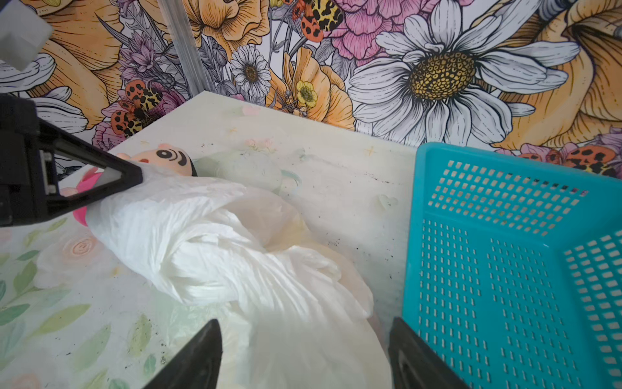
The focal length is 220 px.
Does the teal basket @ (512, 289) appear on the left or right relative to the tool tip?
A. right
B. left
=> A
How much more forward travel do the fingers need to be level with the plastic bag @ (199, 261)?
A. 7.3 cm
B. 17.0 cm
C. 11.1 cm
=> A
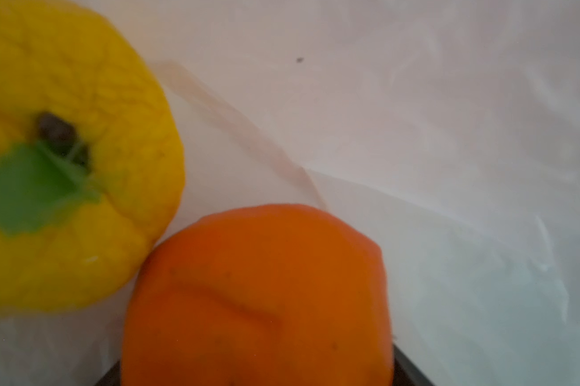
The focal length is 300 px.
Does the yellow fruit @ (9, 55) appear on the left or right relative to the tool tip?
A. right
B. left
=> B
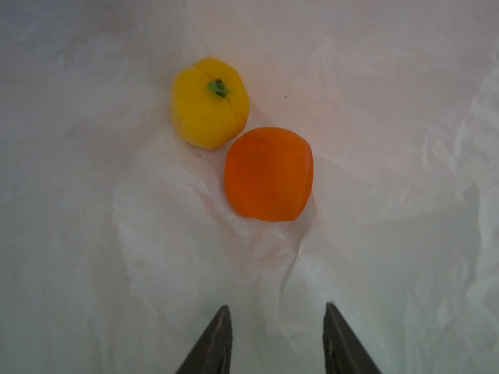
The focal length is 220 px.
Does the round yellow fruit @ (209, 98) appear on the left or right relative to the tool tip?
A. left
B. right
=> A
